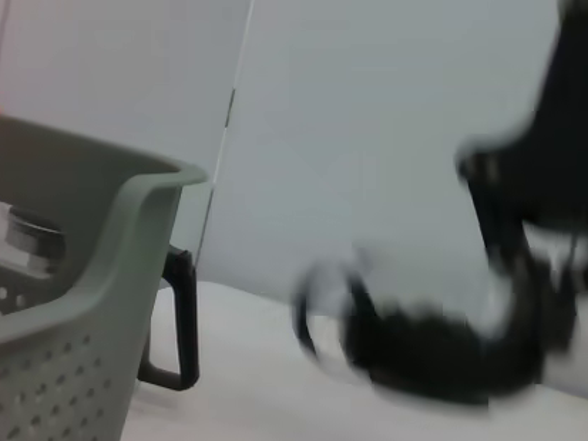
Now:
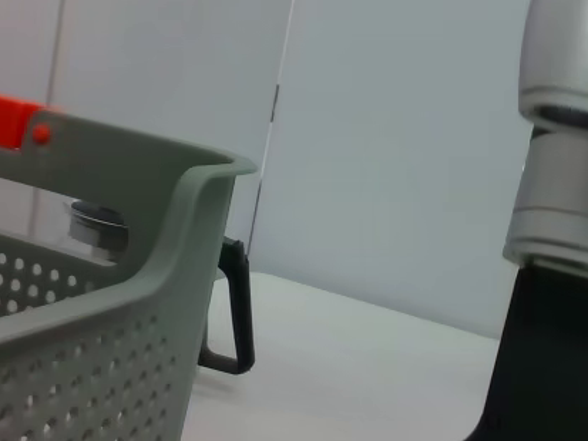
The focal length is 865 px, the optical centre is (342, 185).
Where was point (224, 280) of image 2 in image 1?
[169, 291]
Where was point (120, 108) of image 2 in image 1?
[66, 109]
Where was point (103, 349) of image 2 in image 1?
[28, 374]
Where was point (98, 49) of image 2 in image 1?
[45, 46]
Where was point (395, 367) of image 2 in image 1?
[344, 384]
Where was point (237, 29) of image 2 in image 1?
[192, 31]
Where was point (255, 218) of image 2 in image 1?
[206, 226]
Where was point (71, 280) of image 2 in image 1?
[2, 293]
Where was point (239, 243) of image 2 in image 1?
[187, 254]
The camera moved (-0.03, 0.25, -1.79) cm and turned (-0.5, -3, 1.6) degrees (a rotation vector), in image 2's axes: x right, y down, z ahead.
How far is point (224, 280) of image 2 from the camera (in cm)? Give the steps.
Match in image 1: (169, 291)
Lens distortion: small
With the camera's turn undone = (169, 291) rotated by (0.5, 3, -1.6) degrees = (219, 287)
Disparity in y = 287 - 280 = 7 px, too small to triangulate
Depth ~ 88.2 cm
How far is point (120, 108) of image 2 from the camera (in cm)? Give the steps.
Match in image 1: (66, 109)
Lens distortion: small
With the camera's turn undone = (66, 109) rotated by (0.5, 3, -1.6) degrees = (113, 110)
Disparity in x = 113 - 120 = -7 px, too small to triangulate
Depth ~ 69.0 cm
